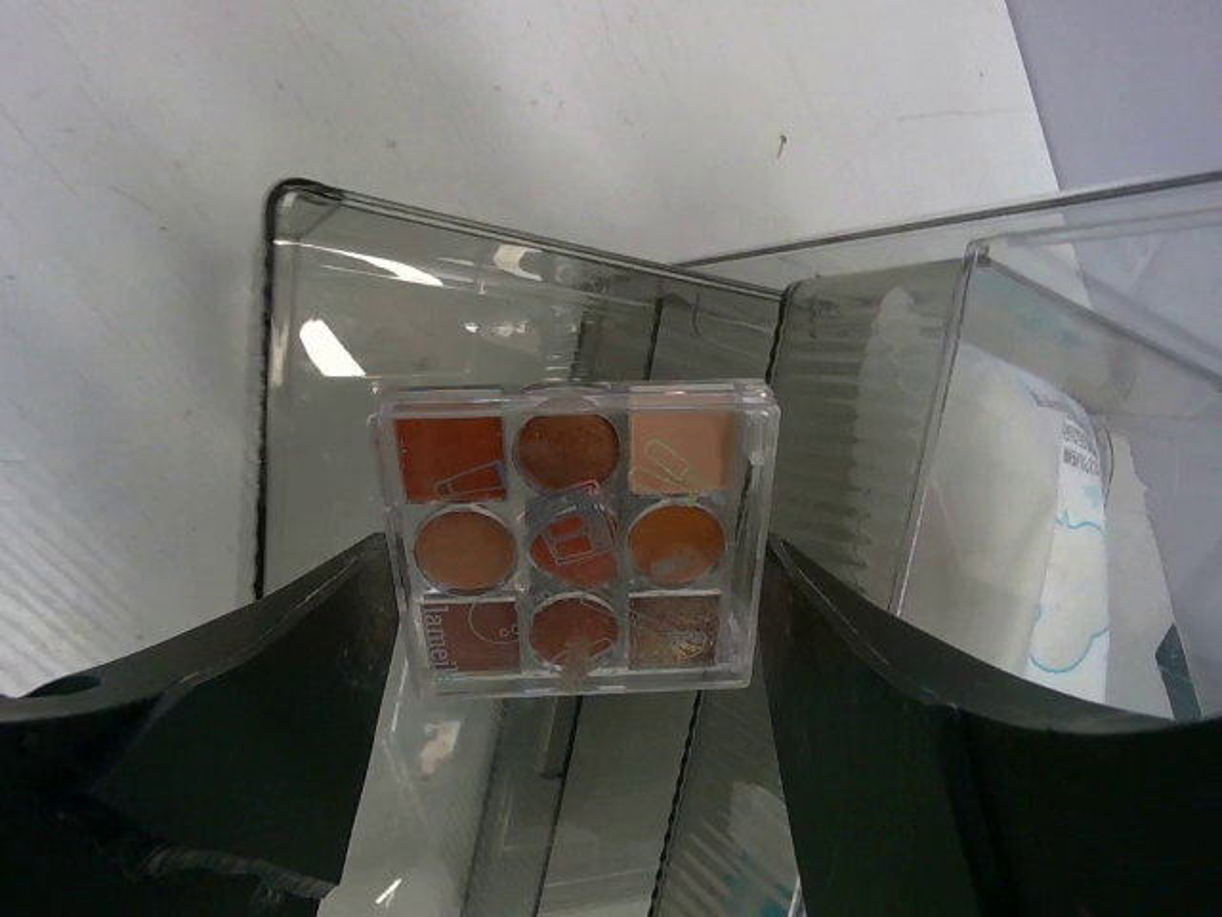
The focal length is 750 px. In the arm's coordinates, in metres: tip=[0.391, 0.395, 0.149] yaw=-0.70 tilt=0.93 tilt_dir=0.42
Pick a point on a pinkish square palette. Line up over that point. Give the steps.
Pinkish square palette: at (573, 535)
Going straight down, the gripper lands at: (579, 553)
Offset right in the picture: about -0.008 m
Offset up in the picture: about 0.006 m
Picture right, in the arm's axes = (cos(yaw), sin(yaw)) = (cos(-0.70), sin(-0.70)) = (0.765, -0.644)
Picture up, in the arm's axes = (-sin(yaw), cos(yaw)) = (0.644, 0.765)
Move = offset right * picture right + offset up * picture up = -0.008 * (0.765, -0.644) + 0.006 * (0.644, 0.765) = (-0.002, 0.010) m
Goal = tip + move = (0.391, 0.395) + (-0.002, 0.010) = (0.389, 0.405) m
Length of the move = sqrt((-0.002)^2 + 0.010^2) = 0.010 m
Lined up to begin with (within 0.02 m)? 0.010 < 0.02, so yes
